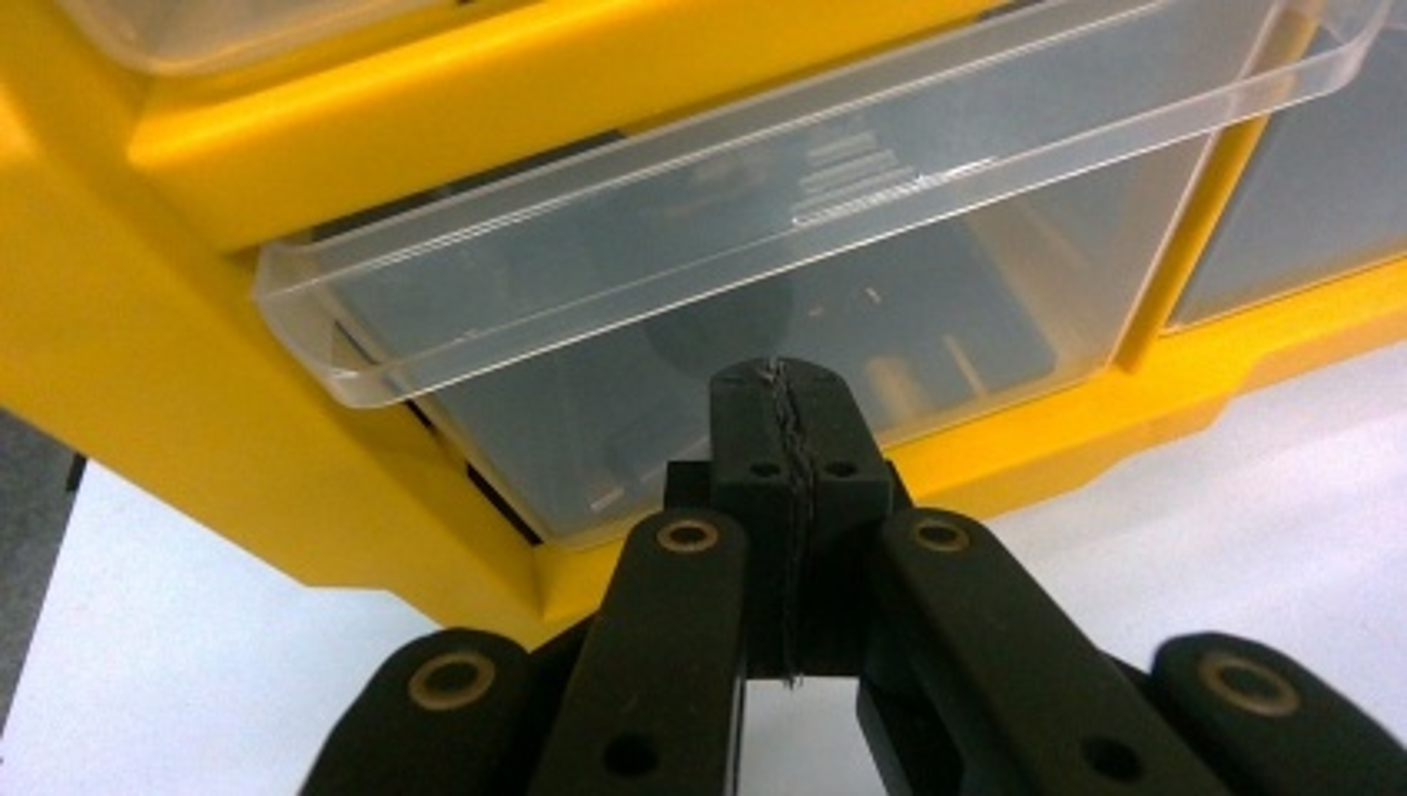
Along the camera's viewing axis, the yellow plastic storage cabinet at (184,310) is 2.5 in out.
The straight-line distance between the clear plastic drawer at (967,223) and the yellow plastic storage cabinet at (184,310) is 3.5 in.
